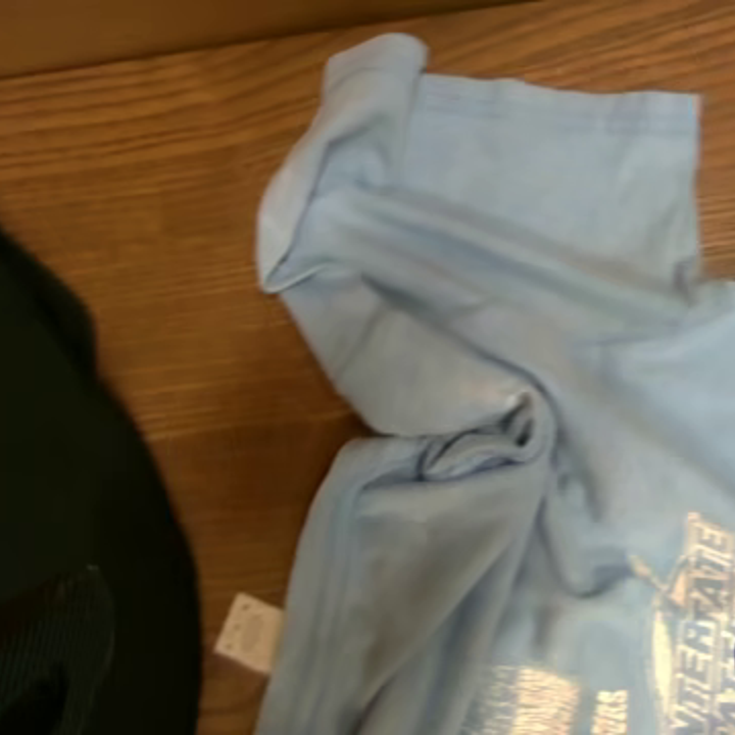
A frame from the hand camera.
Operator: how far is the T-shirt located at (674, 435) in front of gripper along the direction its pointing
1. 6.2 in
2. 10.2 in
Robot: 1.
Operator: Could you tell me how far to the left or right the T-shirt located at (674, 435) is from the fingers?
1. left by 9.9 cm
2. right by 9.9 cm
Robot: 2.
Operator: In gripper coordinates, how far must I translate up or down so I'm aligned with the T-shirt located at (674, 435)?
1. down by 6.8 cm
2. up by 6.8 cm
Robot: 1.
